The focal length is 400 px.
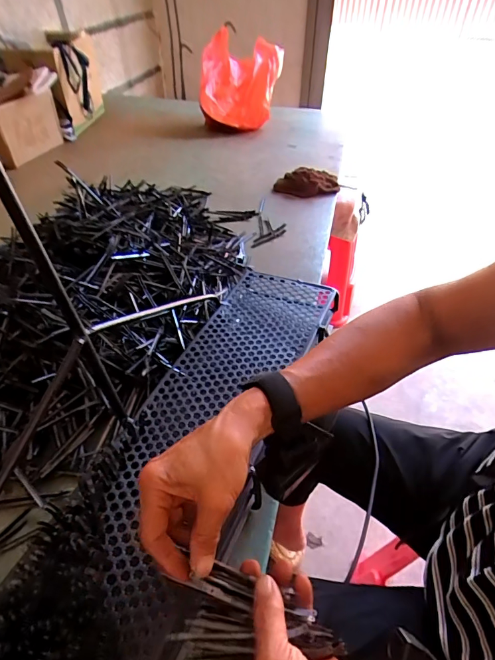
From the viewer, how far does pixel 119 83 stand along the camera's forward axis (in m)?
1.487

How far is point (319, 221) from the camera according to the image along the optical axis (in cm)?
86.1

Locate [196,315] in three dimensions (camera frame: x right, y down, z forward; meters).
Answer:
(-0.081, -0.022, 0.623)

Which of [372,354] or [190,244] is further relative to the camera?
[190,244]

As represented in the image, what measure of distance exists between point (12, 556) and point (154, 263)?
41.0 centimetres

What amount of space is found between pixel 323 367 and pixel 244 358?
163 millimetres

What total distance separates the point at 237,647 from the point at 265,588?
0.039m

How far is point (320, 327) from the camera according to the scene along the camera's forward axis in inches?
20.21

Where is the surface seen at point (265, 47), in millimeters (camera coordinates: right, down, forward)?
(48, -777, 1089)

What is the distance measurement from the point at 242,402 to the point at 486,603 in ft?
0.886

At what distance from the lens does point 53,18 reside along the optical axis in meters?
1.187

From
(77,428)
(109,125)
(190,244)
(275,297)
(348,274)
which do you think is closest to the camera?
(77,428)

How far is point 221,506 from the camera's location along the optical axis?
10.91 inches

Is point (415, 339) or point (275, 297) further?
point (275, 297)

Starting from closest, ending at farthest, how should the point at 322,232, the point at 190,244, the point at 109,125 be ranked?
the point at 190,244 < the point at 322,232 < the point at 109,125

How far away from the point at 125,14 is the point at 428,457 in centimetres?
167.9

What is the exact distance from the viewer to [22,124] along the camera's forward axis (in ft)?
3.321

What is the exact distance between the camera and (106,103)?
1.326m

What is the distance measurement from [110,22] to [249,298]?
1.383 meters

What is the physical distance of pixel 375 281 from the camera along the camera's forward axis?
143.7 centimetres

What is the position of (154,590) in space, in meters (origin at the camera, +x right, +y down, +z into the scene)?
(-0.073, 0.203, 0.308)

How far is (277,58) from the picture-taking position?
42.12 inches

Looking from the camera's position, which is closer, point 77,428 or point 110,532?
point 110,532
